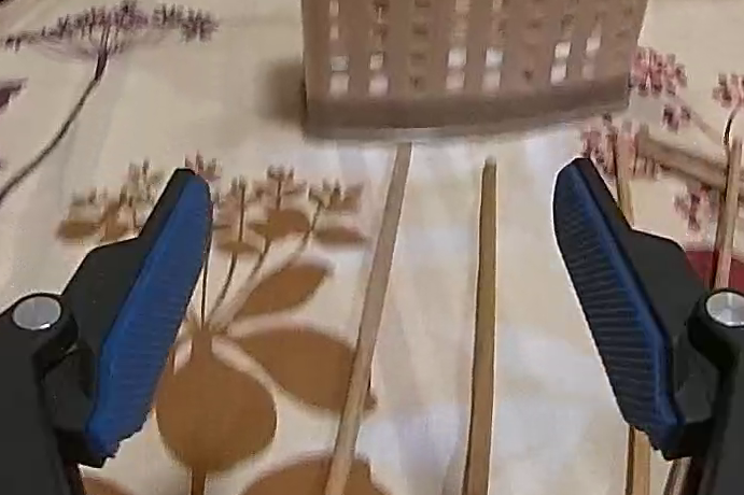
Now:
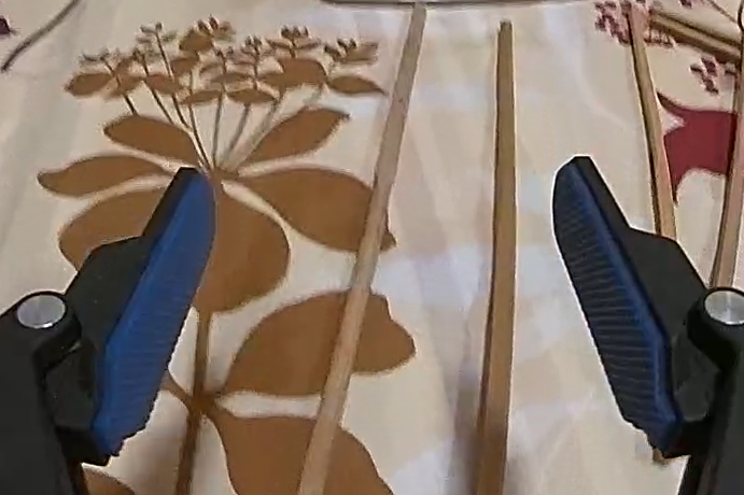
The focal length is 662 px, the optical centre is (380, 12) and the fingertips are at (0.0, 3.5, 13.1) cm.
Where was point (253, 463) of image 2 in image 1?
out of view
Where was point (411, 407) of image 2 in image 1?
out of view
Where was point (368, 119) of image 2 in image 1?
[353, 272]
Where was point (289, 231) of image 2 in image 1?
[275, 392]
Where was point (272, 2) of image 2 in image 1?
[258, 138]
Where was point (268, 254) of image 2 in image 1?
[257, 415]
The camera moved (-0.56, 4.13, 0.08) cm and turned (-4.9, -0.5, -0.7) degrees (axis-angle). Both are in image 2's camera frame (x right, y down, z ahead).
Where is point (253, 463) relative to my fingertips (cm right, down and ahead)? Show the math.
Match in image 1: out of view, so can't triangulate
Depth ≈ 14.0 cm
Right of the camera ≈ -3.3 cm
Down from the camera ≈ 11.7 cm
Offset = (right, down, depth) - fingertips = (-3.3, 11.7, 14.0) - (0.0, 3.5, 13.1) = (-3.3, 8.2, 0.9) cm
Would closing now pinch that exact spot? no
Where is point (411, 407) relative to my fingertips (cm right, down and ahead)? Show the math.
Match in image 1: out of view, so can't triangulate
Depth ≈ 15.7 cm
Right of the camera ≈ 0.8 cm
Down from the camera ≈ 10.8 cm
Offset = (right, down, depth) - fingertips = (0.8, 10.8, 15.7) - (0.0, 3.5, 13.1) = (0.8, 7.3, 2.6) cm
Would closing now pinch that exact spot? no
